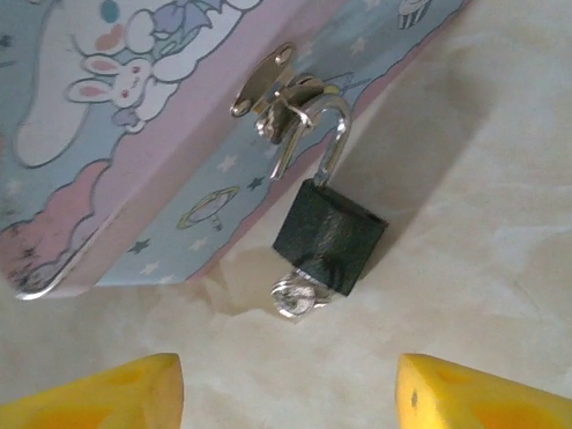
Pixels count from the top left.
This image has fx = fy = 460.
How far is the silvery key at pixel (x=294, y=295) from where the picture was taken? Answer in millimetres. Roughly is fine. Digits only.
167

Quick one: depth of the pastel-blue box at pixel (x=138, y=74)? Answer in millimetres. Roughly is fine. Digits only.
113

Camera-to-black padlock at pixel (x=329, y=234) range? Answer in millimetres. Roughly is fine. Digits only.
150

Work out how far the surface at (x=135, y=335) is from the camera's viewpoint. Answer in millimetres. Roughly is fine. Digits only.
195

